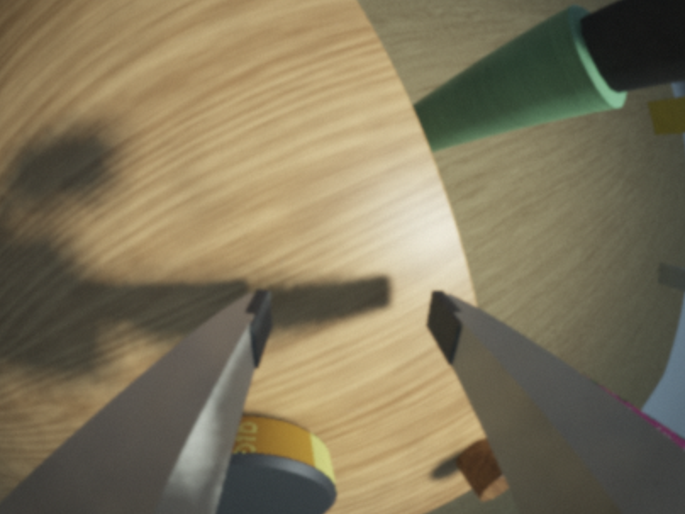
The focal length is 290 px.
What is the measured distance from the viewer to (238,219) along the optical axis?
113mm

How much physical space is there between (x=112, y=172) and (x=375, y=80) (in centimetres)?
12.8

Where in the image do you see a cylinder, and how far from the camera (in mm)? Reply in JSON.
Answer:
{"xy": [482, 470], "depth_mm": 148}

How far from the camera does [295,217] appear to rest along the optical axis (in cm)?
11.8

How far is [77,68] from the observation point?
0.256 ft

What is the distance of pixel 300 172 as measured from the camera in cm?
11.4

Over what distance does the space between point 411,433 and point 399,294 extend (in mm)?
99

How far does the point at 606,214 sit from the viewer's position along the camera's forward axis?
1.070 m

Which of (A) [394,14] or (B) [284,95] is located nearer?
(B) [284,95]

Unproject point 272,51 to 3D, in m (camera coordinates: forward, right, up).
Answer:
(0.101, -0.030, 0.090)

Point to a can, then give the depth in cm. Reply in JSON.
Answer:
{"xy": [275, 477], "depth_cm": 10.3}

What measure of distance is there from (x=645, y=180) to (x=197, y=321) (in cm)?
250.4

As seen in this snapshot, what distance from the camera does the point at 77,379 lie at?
10.9 cm

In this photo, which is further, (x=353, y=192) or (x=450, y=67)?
(x=450, y=67)

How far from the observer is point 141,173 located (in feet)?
0.328

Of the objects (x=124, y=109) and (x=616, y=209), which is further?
(x=616, y=209)

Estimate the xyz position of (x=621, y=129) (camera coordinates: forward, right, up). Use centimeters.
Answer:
(102.2, 171.0, 72.3)

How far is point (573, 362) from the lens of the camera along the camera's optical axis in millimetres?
1223

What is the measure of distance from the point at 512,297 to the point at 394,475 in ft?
3.427
